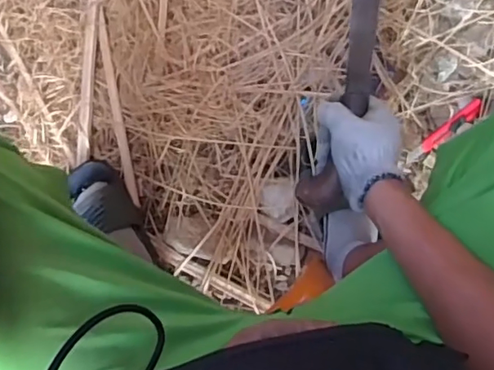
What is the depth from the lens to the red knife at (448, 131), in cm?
89.1
